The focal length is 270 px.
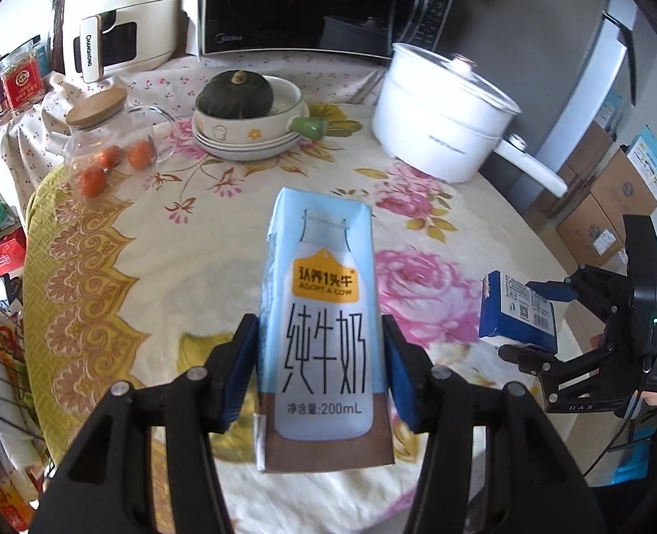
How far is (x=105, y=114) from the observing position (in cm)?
17.6

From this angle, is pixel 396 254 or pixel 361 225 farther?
pixel 396 254

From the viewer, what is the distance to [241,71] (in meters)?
0.270

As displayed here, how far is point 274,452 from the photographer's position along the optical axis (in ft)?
0.220

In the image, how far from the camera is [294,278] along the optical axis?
0.320 feet

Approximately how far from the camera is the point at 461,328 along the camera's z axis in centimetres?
26.8

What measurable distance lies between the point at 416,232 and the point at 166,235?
0.298 meters

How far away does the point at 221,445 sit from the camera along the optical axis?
168mm

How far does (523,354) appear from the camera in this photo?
0.163 metres

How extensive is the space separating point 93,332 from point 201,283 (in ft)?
0.418

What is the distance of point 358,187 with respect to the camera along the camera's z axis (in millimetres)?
353

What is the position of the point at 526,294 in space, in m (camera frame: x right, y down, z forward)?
(0.178, 0.027, 0.195)

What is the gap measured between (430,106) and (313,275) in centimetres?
33.8

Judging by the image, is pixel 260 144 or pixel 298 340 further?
pixel 260 144

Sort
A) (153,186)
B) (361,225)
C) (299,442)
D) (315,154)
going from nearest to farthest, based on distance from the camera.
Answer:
(299,442) < (361,225) < (153,186) < (315,154)

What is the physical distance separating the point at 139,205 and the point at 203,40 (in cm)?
25.2

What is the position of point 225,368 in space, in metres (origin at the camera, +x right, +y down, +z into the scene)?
(-0.032, 0.033, 0.077)
